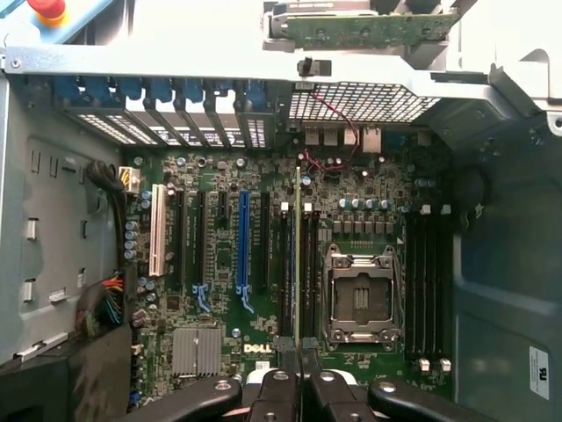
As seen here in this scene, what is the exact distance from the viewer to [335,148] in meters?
0.343

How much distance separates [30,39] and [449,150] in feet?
1.188

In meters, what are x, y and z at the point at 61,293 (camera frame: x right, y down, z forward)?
(-0.159, 0.057, 0.250)

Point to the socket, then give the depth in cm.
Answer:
[360, 294], 33.8 cm

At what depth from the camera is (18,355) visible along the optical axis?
205mm

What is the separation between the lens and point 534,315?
0.781ft

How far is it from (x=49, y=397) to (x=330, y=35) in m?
0.351

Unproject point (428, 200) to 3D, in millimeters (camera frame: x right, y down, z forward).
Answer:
(149, -14, 346)

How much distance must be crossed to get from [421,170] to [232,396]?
1.045 ft

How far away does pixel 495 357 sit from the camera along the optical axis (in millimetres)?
277

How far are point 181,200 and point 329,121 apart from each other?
0.517 ft

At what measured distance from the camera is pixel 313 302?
336mm

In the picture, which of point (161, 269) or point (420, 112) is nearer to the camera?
point (420, 112)

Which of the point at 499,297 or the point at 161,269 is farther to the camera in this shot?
the point at 161,269

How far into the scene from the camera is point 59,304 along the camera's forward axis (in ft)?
0.807

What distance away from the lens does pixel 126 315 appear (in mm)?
313

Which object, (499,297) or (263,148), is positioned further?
(263,148)

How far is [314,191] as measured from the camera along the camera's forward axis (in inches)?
13.56
